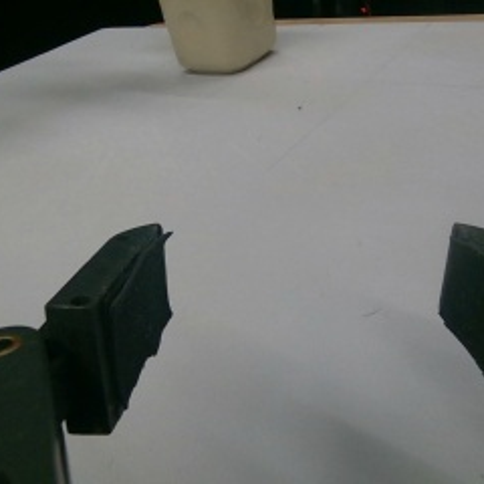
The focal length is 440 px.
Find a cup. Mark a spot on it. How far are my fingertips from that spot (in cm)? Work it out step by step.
Where the fingertips would meet: pixel (304, 267), depth ≈ 11.2 cm
Cup: pixel (216, 33), depth ≈ 37.0 cm
Ahead = object depth - fingertip depth = 37.0 - 11.2 = 25.8 cm
Right of the fingertips ≈ -5.3 cm
Down from the fingertips ≈ -18.3 cm
Total distance = √(ahead² + right² + down²) = √(25.8² + (-5.3)² + (-18.3)²) = 32.1 cm
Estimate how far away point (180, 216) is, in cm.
23.0
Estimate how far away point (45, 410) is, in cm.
5.3
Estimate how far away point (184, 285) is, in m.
0.19
